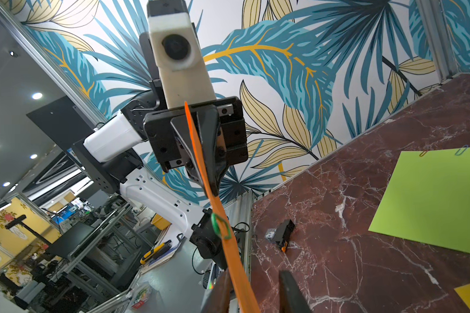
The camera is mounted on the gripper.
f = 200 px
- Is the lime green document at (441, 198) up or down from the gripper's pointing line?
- Down
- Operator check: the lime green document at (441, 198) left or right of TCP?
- Right
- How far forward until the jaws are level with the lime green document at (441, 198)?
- 218 mm
